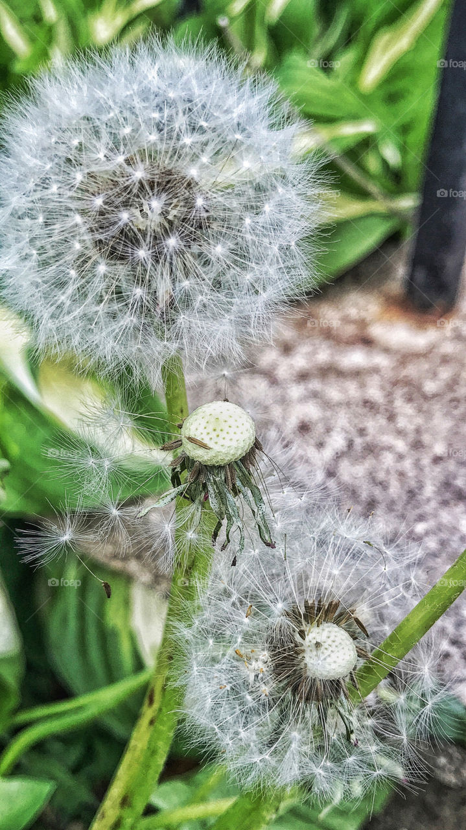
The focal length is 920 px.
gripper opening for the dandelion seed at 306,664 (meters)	0.043
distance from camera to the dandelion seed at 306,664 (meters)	0.126
